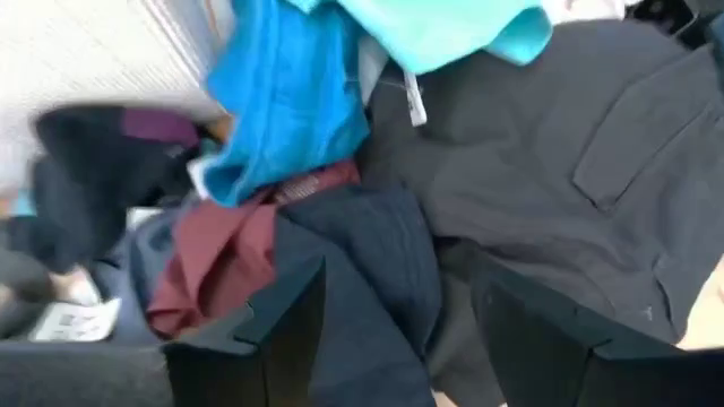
Question: From where the camera is, is point (701,24) the more distant one compared to point (265,29)?
Answer: yes

Question: What's the distance from my viewpoint to point (424,195)? I need it in meters.
Answer: 0.225 metres

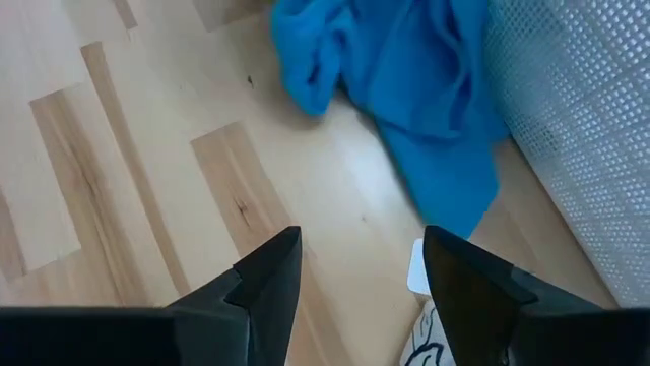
Question: What's the distance from my viewpoint to point (452,210)? I need it in meters.
Answer: 0.220 metres

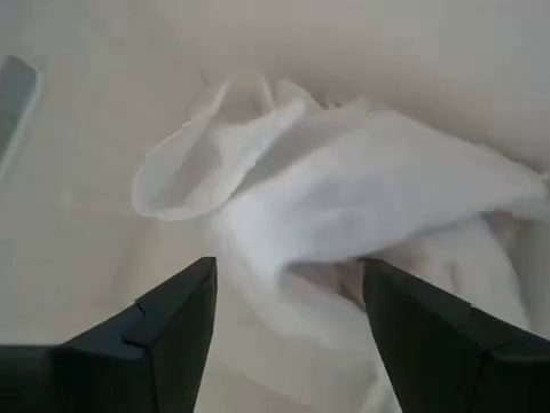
Question: What's the distance from my viewpoint to point (279,160)? I need it in meters.
Answer: 0.220 metres

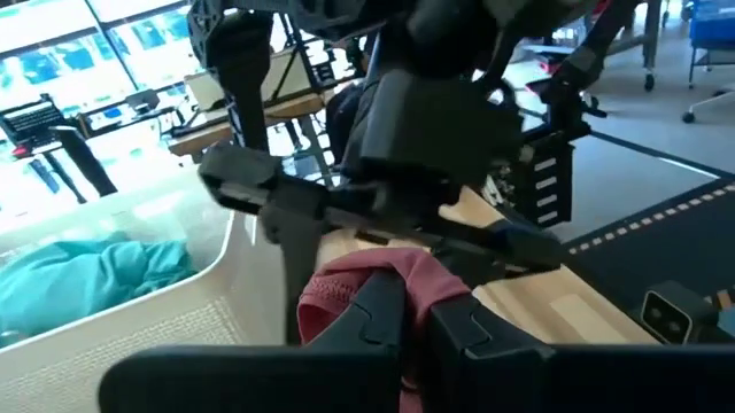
Question: What's the distance from my viewpoint to point (410,108)? I need it in meters.
Answer: 0.142 metres

